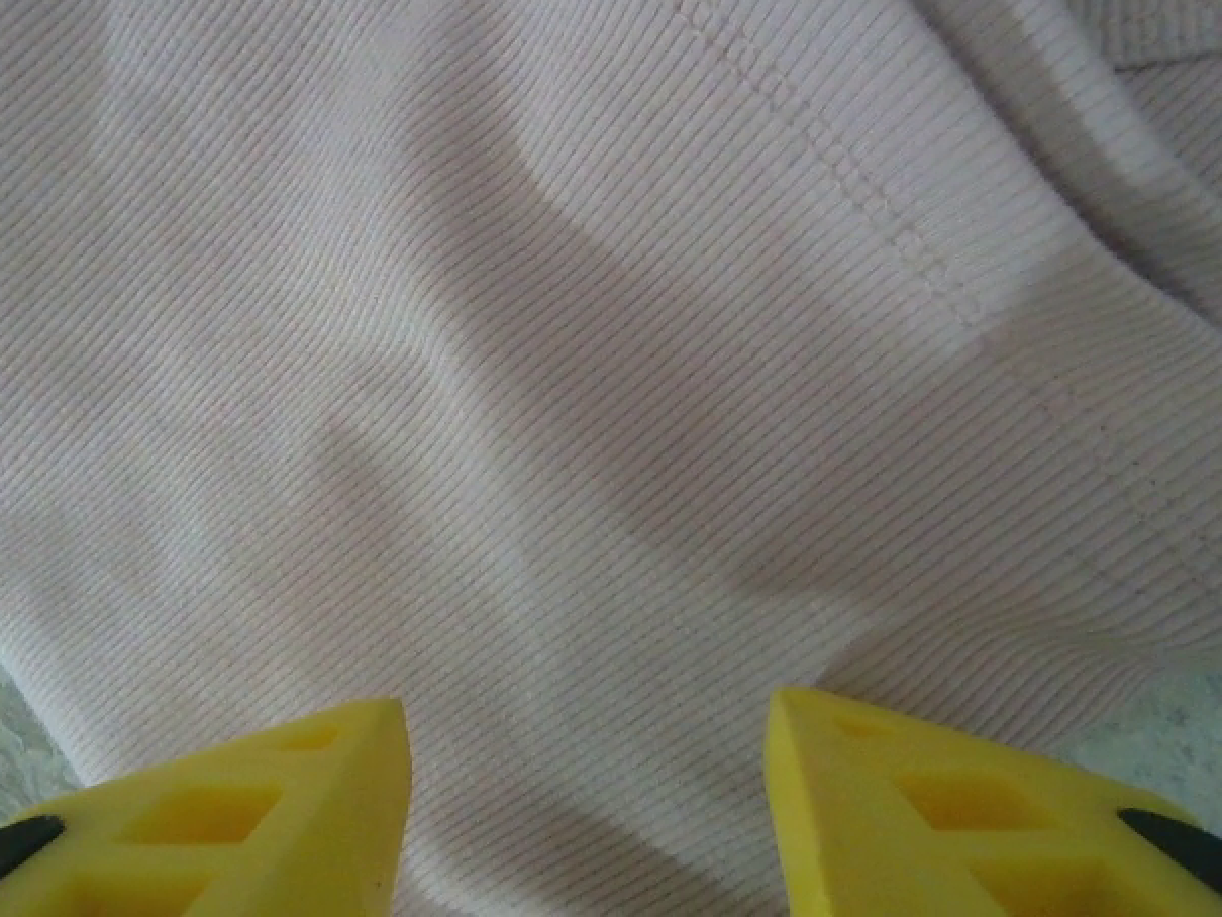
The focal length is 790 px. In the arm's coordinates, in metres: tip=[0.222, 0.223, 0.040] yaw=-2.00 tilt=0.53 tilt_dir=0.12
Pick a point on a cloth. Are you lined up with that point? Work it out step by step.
Cloth: pixel (578, 350)
Spot straight below the gripper: (620, 690)
Offset right in the picture ~ -0.002 m
Offset up in the picture ~ 0.046 m
Picture right, in the arm's axes = (cos(yaw), sin(yaw)) = (cos(-2.00), sin(-2.00)) = (-0.416, -0.909)
Picture up, in the arm's axes = (-sin(yaw), cos(yaw)) = (0.909, -0.416)
Move = offset right * picture right + offset up * picture up = -0.002 * (-0.416, -0.909) + 0.046 * (0.909, -0.416) = (0.043, -0.017) m
New position = tip + move = (0.222, 0.223) + (0.043, -0.017) = (0.265, 0.206) m
Distance to move = sqrt(0.043**2 + (-0.017)**2) = 0.046 m
Lined up (within 0.02 m)? 0.046 >= 0.02, so no
